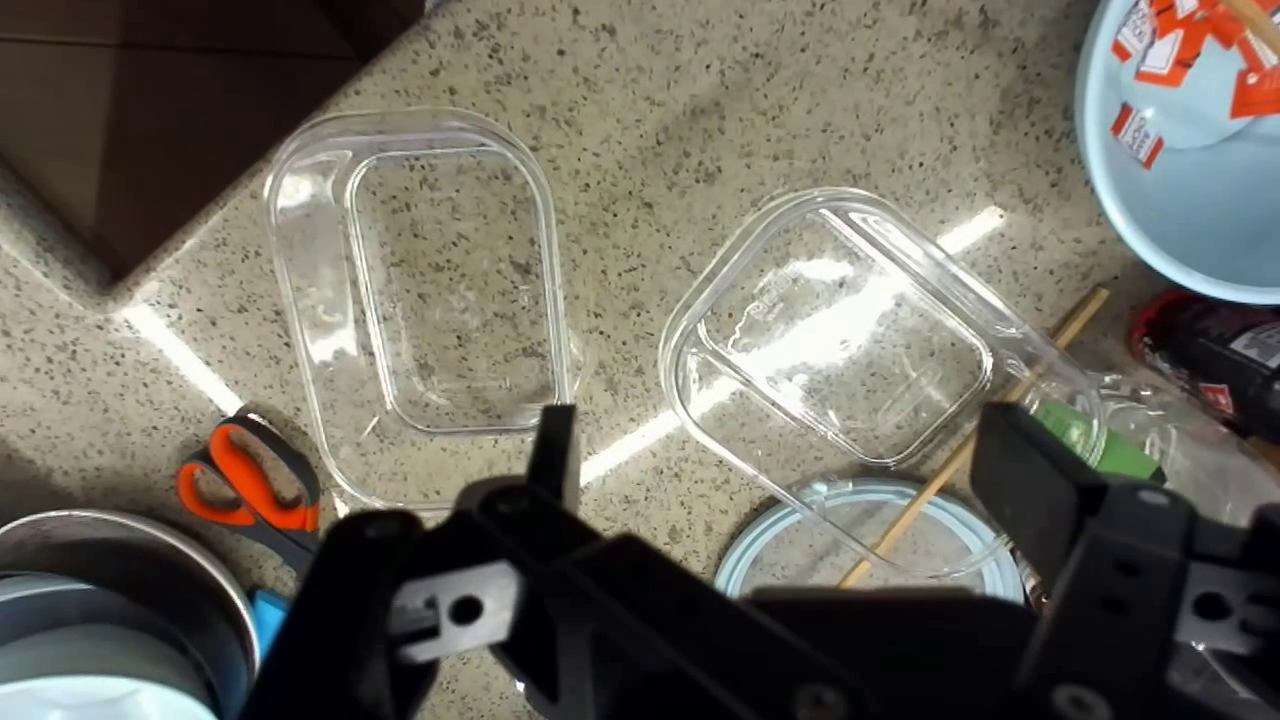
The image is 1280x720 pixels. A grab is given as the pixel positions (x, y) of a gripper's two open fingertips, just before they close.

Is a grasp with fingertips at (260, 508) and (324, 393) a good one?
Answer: No

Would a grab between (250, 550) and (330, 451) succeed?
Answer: Yes

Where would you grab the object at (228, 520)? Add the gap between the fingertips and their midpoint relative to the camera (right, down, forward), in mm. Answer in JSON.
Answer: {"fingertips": [[201, 434], [326, 533]], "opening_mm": 90, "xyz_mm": [-222, 72, 429]}

